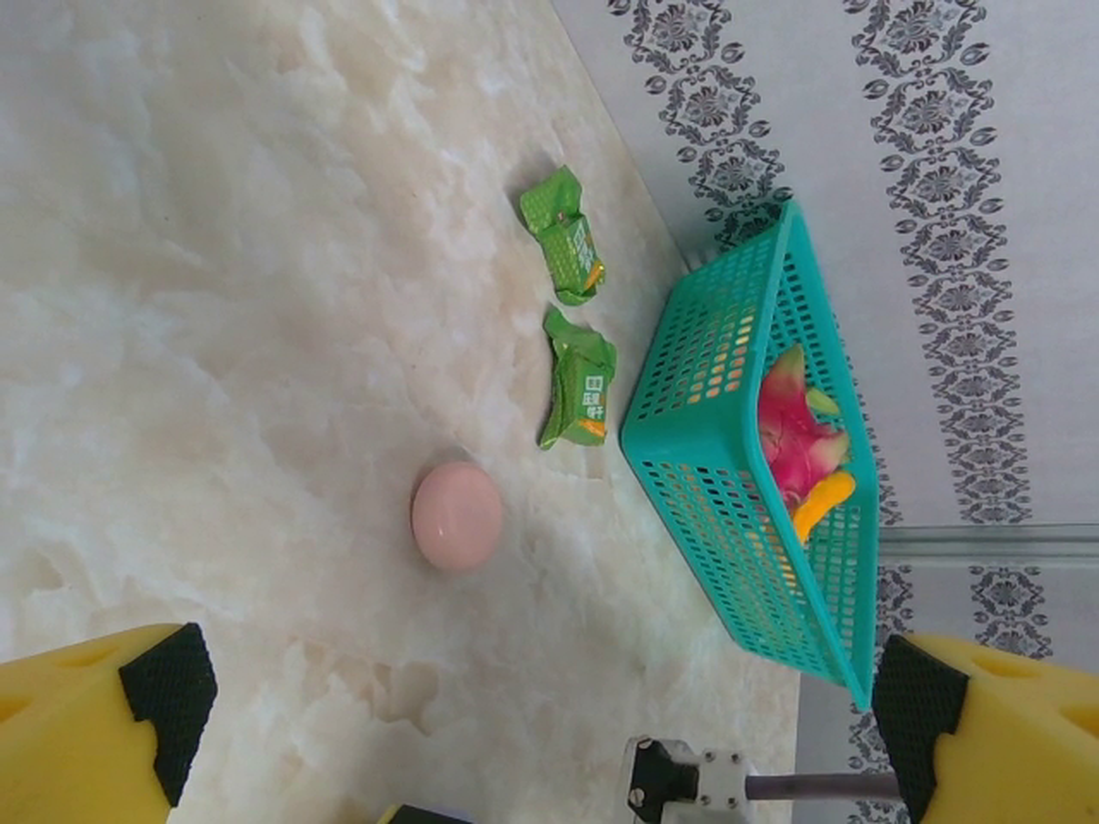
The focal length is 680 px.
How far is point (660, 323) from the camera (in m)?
0.532
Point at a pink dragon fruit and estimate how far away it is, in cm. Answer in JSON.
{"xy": [802, 450], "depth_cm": 49.0}
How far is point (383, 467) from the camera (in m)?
0.288
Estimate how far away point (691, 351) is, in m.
0.468
